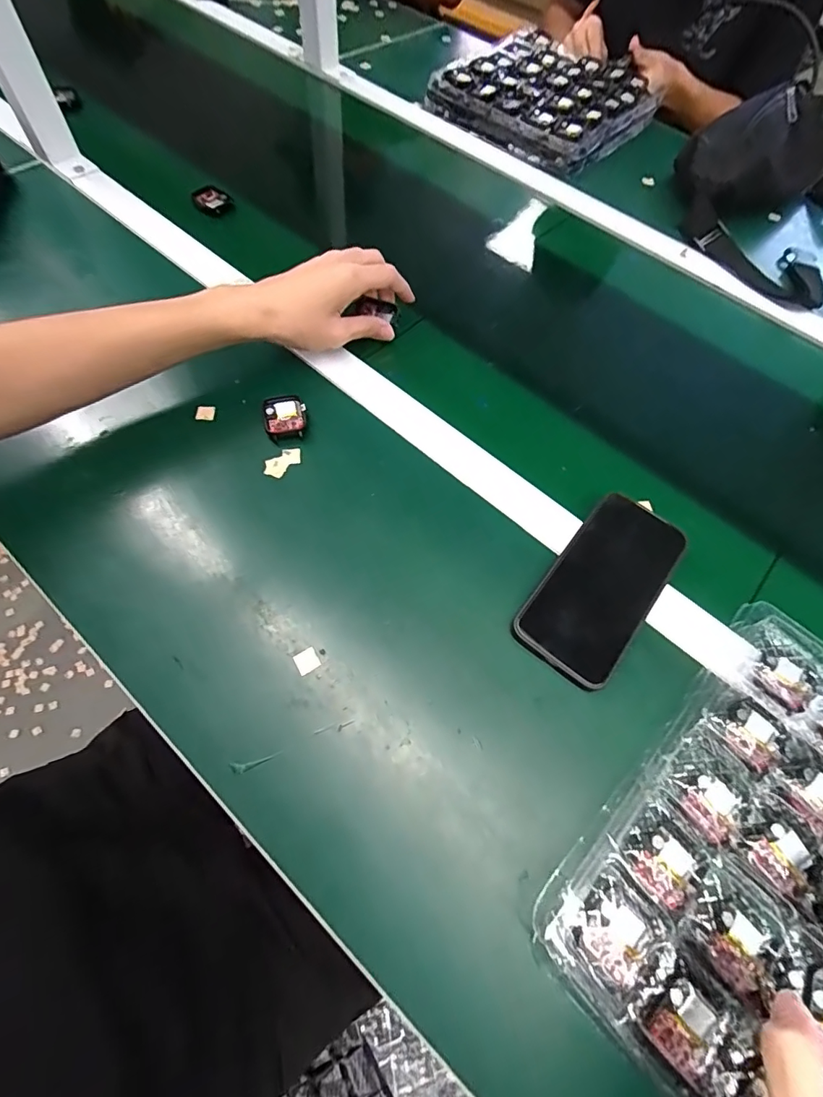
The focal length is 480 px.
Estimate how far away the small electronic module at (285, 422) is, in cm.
44.4
